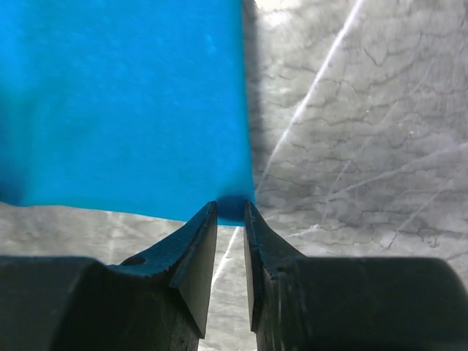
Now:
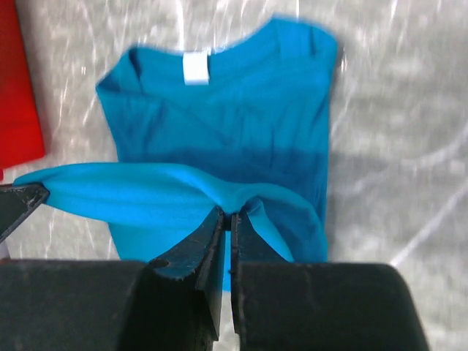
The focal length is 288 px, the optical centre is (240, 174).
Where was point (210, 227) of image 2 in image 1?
on the gripper
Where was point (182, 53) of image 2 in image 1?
out of view
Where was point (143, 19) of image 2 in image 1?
out of view
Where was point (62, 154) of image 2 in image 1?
out of view
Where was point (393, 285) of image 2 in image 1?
on the gripper
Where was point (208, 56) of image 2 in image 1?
out of view
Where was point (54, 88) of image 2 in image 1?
out of view
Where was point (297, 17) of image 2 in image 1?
out of view
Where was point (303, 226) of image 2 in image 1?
out of view
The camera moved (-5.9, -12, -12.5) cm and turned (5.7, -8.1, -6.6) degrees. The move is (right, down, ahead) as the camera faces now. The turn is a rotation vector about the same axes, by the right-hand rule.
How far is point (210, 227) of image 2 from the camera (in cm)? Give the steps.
In image 1: it moves with the camera, so can't triangulate
Depth by eye ≈ 10.7 cm
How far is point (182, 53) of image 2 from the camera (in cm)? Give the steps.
In image 1: out of view, so can't triangulate
Depth by eye ≈ 26.7 cm
